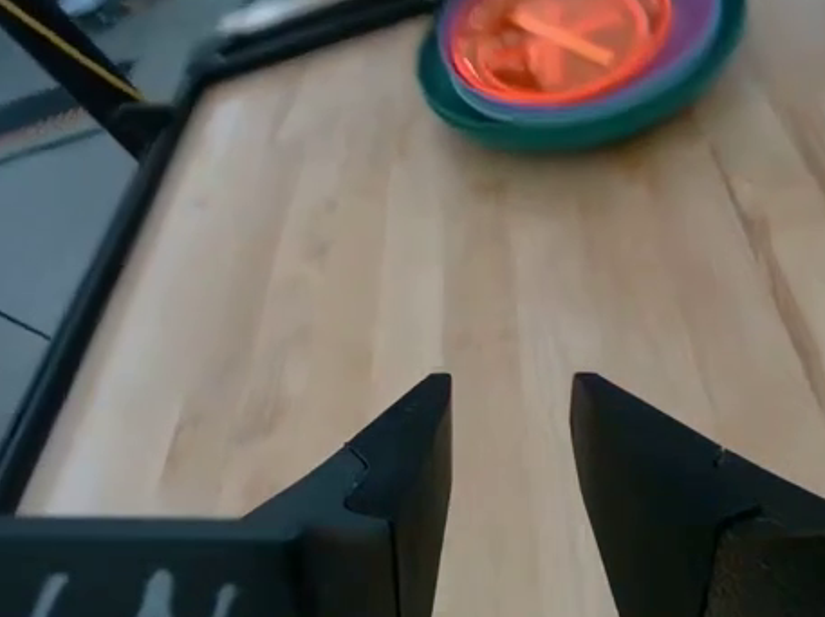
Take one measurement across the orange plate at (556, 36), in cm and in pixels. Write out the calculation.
Real size ≈ 15.5 cm
Edge pixels: (450, 40), (663, 40)
Size in pixels = 663 − 450 = 213 px
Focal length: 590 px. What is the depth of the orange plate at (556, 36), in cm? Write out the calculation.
Depth = focal length × real size / size in pixels = 590 × 15.5 / 213 = 42.9 cm
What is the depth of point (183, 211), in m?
0.547
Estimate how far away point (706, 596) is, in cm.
6.3
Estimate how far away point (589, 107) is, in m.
0.385
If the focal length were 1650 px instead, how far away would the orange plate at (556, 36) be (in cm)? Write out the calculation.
Depth = focal length × real size / size in pixels = 1650 × 15.5 / 213 = 120.1 cm
